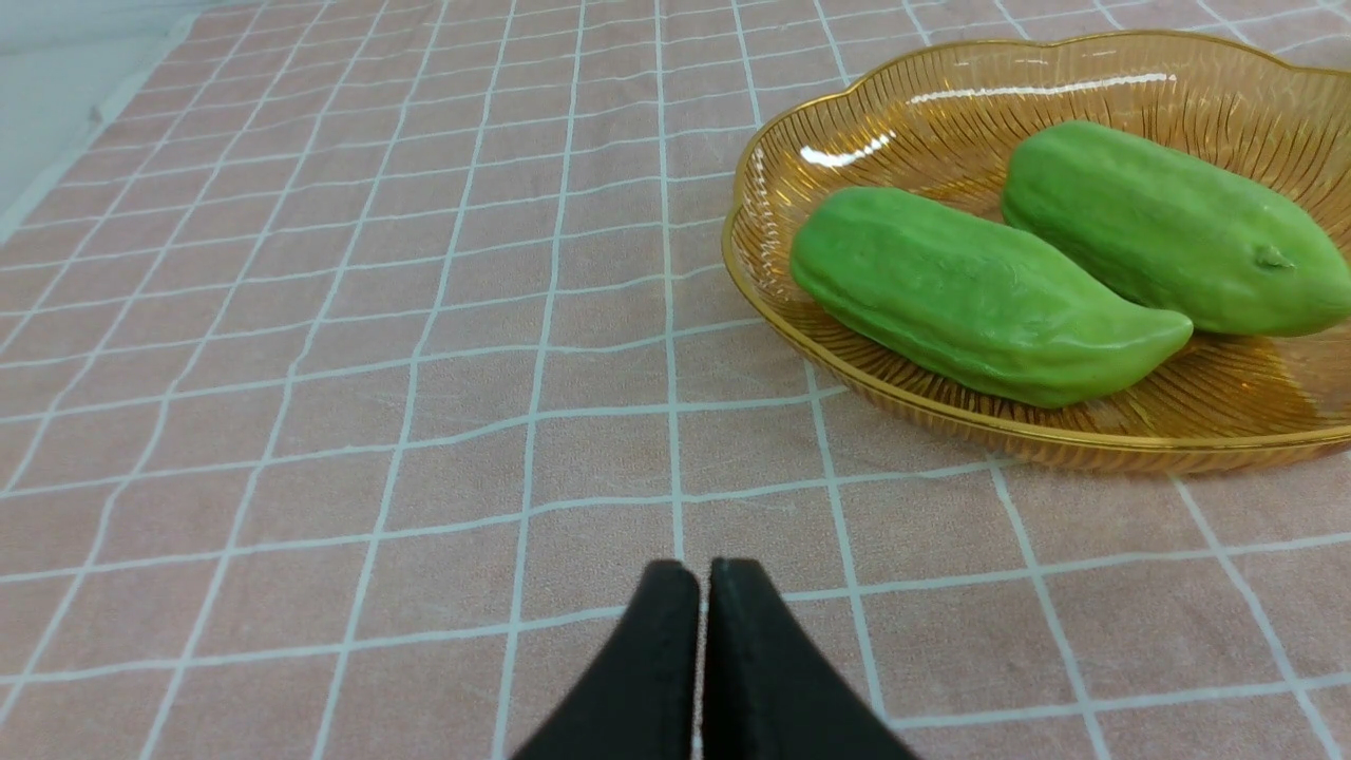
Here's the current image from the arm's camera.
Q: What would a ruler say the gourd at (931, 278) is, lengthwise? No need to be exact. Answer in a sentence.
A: In real life, the gourd at (931, 278) is about 112 millimeters long.
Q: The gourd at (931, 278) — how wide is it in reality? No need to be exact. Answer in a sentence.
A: A grasp on the gourd at (931, 278) requires a jaw opening of about 46 millimeters.
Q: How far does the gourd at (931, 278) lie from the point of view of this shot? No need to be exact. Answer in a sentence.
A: The range from the camera to the gourd at (931, 278) is 278 millimeters.
